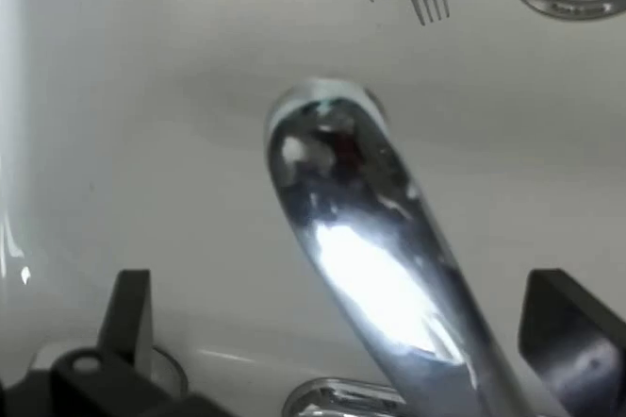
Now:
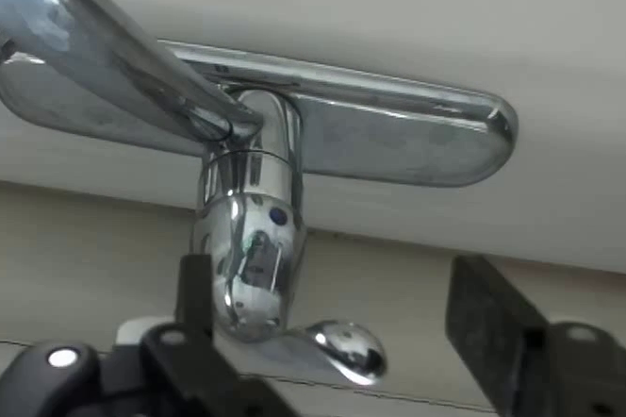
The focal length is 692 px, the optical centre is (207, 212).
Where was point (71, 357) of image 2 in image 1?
on the gripper
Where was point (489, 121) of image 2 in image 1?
out of view
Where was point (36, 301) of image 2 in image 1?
out of view
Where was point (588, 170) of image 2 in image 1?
out of view
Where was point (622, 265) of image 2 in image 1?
out of view
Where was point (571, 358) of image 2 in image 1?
on the gripper
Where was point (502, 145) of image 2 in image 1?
out of view
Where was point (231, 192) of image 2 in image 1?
out of view
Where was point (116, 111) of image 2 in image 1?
out of view
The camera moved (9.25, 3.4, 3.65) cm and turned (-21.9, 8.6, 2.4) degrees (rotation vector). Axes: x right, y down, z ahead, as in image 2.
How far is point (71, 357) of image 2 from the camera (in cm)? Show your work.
Match in image 1: it moves with the camera, so can't triangulate
Depth ≈ 11.6 cm
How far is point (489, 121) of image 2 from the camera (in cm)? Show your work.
Match in image 1: out of view, so can't triangulate
Depth ≈ 33.1 cm
